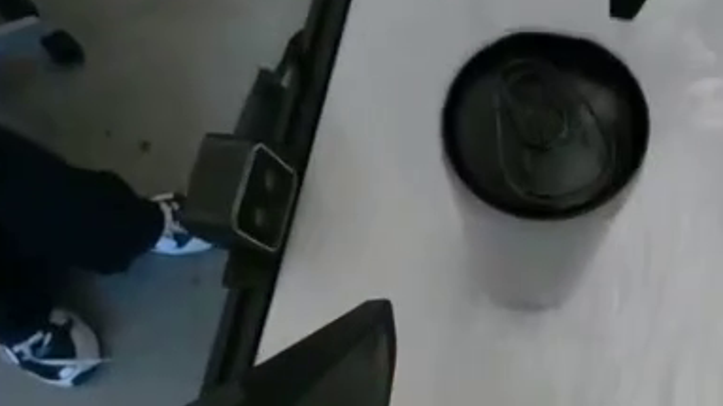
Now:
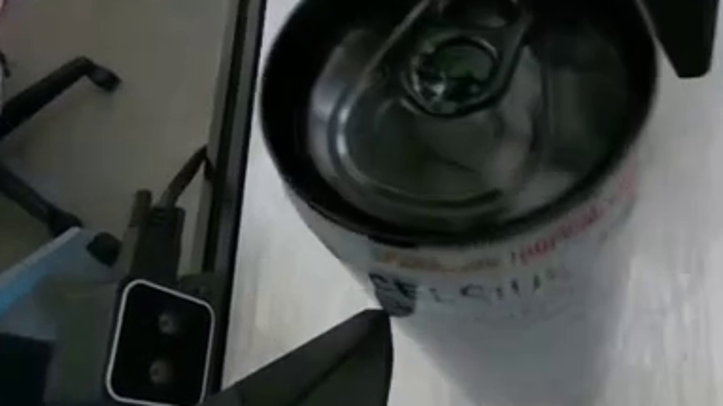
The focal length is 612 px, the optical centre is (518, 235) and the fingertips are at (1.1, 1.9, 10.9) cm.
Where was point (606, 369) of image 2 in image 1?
[577, 284]
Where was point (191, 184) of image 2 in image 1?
[289, 67]
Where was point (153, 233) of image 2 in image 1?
[267, 104]
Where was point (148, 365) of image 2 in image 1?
[254, 209]
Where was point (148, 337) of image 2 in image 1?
[258, 188]
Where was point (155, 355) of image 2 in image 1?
[258, 203]
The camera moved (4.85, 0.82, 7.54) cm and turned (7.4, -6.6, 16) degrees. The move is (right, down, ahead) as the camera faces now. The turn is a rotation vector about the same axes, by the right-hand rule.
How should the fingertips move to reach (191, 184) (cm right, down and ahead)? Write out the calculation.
Same point in image 1: (289, 67)
Lens distortion: small
Without the rotation = (289, 67) rotated by (-7.4, 6.6, -16) degrees = (345, 209)
Disparity in x = 345 - 191 = 154 px
Pixels from centre = 345 - 518 = -173 px
Depth = (focal length · move right - pixels from centre · move ahead) / disparity = (612 · 4.85 - (-173) · 7.54) / 154 = (2968.2 - (-1304.42)) / 154 = 4272.62 / 154 = 27.7 cm
Right of the camera = (x - centre x) · depth / focal length = (191 - 518) · 27.7 / 612 = -14.8 cm
Down from the camera = (y - centre y) · depth / focal length = (184 - 235) · 27.7 / 612 = -2.3 cm
From the fingertips = (right, down, depth) - fingertips = (-14.8, -2.3, 27.7) - (1.1, 1.9, 10.9) = (-15.9, -4.2, 16.8) cm
Between the fingers? no
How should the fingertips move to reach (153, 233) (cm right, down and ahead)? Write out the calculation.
Same point in image 1: (267, 104)
Lens distortion: small
Without the rotation = (267, 104) rotated by (-7.4, 6.6, -16) degrees = (334, 248)
Disparity in x = 334 - 153 = 181 px
Pixels from centre = 334 - 518 = -184 px
Depth = (focal length · move right - pixels from centre · move ahead) / disparity = (612 · 4.85 - (-184) · 7.54) / 181 = (2968.2 - (-1387.36)) / 181 = 4355.56 / 181 = 24.1 cm
Right of the camera = (x - centre x) · depth / focal length = (153 - 518) · 24.1 / 612 = -14.4 cm
Down from the camera = (y - centre y) · depth / focal length = (233 - 235) · 24.1 / 612 = -0.1 cm
From the fingertips = (right, down, depth) - fingertips = (-14.4, -0.1, 24.1) - (1.1, 1.9, 10.9) = (-15.5, -2.0, 13.2) cm
Between the fingers? no
